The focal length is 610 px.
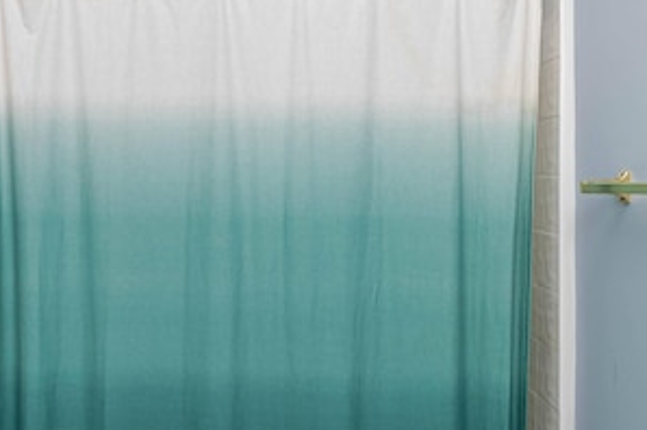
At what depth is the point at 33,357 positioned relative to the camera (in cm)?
118

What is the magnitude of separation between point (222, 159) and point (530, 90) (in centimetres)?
62

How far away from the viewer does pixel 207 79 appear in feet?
3.98

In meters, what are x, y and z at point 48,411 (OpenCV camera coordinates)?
(-0.57, 0.41, 1.21)

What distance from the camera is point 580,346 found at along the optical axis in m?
1.19

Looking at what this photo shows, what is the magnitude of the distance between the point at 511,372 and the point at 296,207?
54 cm

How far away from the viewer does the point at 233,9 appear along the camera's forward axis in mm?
1201

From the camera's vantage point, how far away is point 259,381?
1.26 metres

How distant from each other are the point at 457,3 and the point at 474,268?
53cm

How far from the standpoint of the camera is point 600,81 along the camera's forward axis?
1.10m

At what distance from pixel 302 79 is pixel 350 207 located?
276 mm

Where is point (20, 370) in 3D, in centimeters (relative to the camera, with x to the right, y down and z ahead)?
(-63, 32, 119)

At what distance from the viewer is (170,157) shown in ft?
3.97

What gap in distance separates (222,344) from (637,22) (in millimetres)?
919

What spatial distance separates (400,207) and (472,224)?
146 millimetres

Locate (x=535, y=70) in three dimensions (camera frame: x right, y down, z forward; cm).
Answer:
(40, -28, 124)

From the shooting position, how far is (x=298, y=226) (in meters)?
1.24

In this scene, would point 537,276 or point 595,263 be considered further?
point 537,276

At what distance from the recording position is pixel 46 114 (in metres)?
1.17
